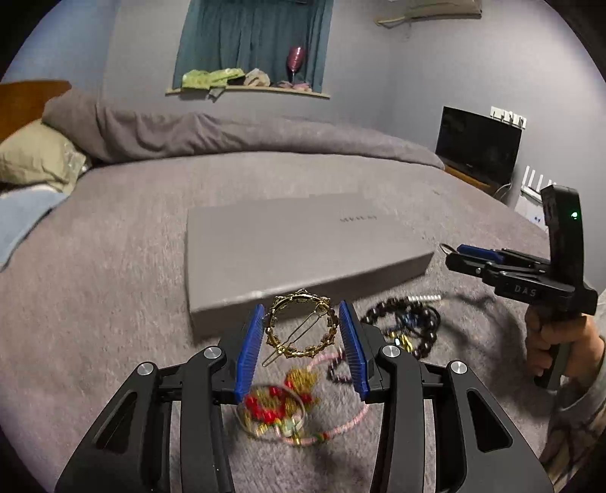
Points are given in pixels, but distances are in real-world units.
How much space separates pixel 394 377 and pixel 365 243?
0.208m

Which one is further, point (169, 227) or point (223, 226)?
point (169, 227)

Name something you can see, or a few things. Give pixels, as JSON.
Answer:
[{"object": "gold ring clip", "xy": [301, 329]}]

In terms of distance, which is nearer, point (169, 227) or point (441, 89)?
point (169, 227)

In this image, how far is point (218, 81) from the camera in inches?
60.17

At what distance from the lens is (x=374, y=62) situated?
1.877m

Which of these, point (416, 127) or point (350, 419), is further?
point (416, 127)

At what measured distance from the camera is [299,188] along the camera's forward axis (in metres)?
0.495

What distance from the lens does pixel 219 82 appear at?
1536 mm

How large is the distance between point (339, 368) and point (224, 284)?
0.380 ft

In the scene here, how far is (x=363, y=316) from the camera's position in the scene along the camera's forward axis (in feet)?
0.687

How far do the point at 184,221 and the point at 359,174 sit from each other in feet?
1.623

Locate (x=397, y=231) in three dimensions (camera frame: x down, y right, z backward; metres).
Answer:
(-0.026, 0.126, -0.293)

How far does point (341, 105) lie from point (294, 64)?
30.55 inches

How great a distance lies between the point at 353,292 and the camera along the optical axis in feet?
0.745

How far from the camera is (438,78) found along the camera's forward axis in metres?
1.408

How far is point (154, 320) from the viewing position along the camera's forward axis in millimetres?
180

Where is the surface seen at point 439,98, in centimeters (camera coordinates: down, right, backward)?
(-136.2, 121.9, -148.1)
